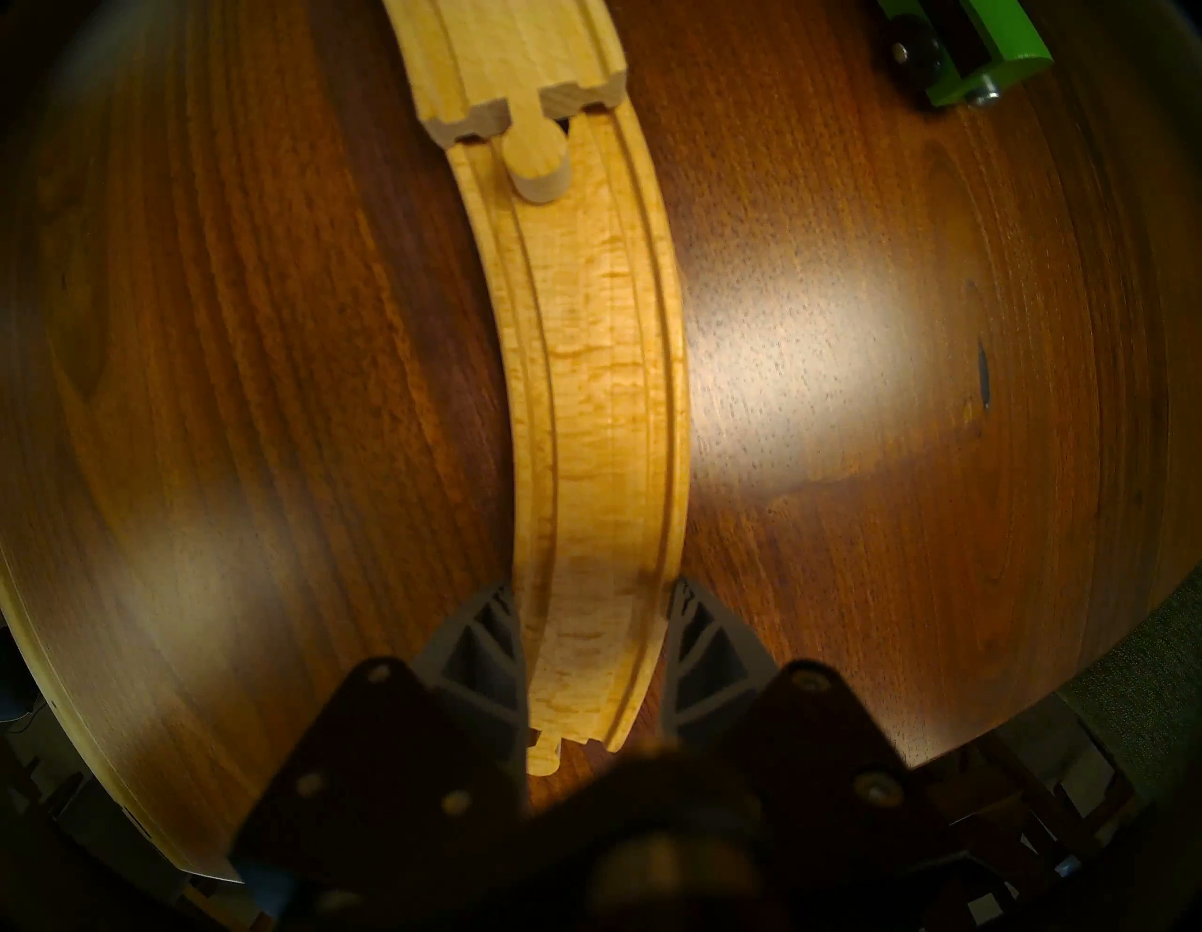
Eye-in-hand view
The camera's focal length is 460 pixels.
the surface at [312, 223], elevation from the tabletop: 0.0cm
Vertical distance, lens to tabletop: 11.2cm
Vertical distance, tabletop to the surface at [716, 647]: 3.5cm
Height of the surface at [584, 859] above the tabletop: 7.8cm
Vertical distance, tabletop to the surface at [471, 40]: 2.4cm
